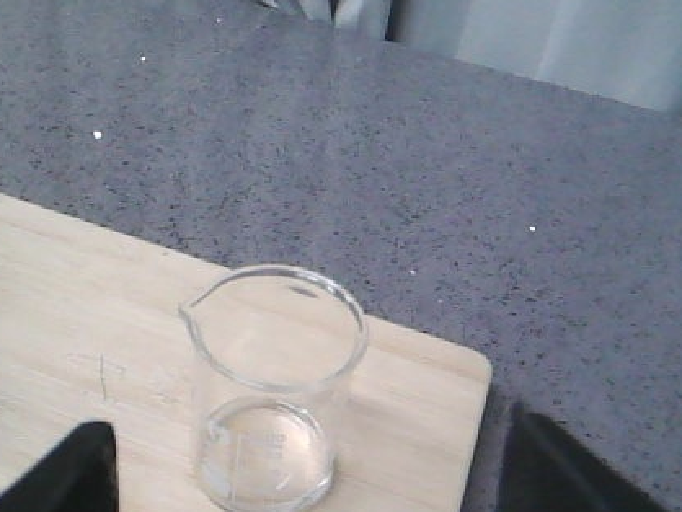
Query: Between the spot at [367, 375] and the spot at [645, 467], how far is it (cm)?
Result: about 10.8 centimetres
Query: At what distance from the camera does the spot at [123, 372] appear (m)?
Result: about 0.277 metres
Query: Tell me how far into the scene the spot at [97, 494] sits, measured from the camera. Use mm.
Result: about 101 millimetres
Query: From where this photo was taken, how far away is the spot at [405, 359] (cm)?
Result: about 30.1 centimetres
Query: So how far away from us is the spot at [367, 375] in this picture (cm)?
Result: about 29.1 centimetres
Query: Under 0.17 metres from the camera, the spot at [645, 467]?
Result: no
